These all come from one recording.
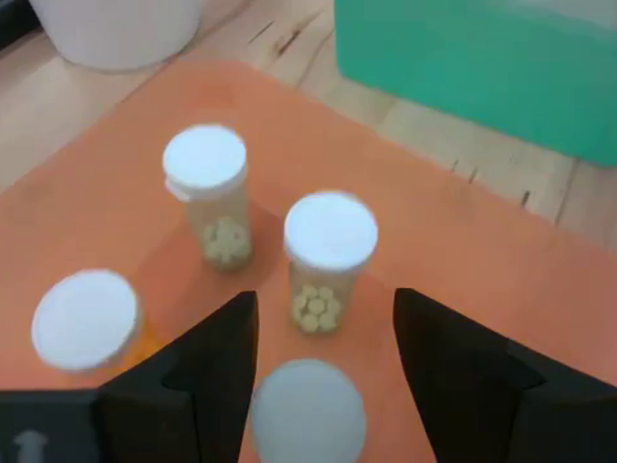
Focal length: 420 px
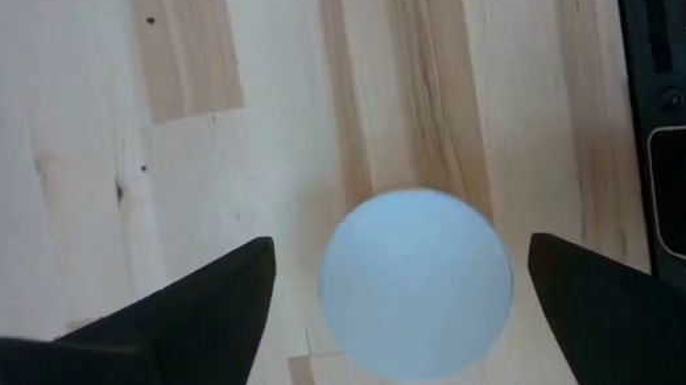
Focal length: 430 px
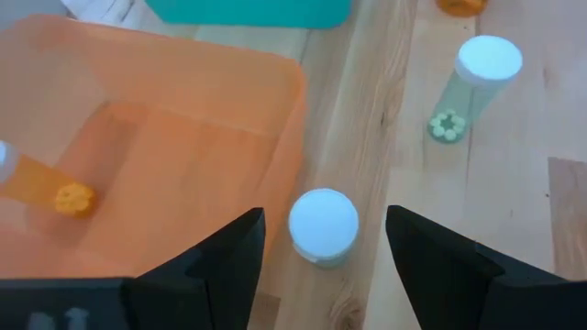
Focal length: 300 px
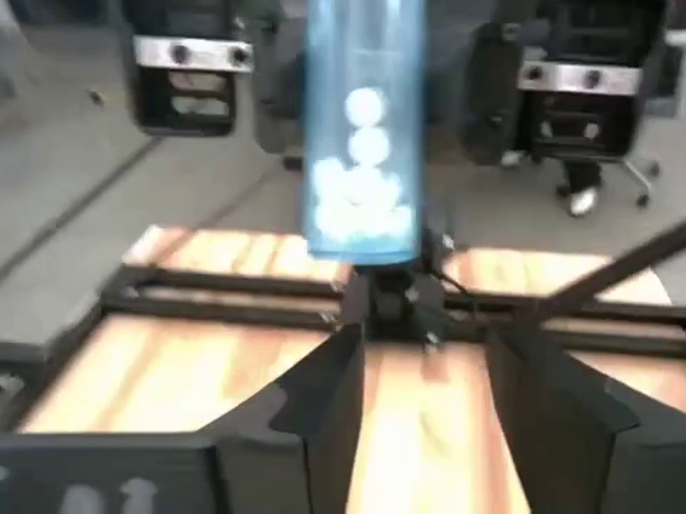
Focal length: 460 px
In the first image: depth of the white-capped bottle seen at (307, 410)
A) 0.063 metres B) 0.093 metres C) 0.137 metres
B
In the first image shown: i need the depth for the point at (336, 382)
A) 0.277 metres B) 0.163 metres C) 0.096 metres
C
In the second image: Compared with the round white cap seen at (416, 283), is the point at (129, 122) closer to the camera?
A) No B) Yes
A
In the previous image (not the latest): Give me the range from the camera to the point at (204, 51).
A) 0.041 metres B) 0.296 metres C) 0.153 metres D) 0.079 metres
C
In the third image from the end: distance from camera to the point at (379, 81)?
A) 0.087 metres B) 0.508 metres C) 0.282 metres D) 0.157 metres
D
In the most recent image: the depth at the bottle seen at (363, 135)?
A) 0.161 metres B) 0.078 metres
B
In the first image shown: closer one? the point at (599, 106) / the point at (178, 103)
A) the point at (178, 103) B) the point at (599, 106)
B
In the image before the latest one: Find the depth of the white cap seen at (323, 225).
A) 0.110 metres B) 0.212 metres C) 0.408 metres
A
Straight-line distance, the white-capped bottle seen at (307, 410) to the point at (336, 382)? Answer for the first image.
0.009 metres
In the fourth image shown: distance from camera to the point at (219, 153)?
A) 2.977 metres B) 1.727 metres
A
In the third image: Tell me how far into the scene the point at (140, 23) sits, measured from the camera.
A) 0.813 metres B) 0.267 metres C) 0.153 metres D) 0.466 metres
B
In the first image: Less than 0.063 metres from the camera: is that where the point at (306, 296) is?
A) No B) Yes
A
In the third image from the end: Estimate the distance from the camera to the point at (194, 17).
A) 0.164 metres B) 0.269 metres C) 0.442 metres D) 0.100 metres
A
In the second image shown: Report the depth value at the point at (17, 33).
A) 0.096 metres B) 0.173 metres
B
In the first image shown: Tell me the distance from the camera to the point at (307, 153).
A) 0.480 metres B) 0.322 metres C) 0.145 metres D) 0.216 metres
D
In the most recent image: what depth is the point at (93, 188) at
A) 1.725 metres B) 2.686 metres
B
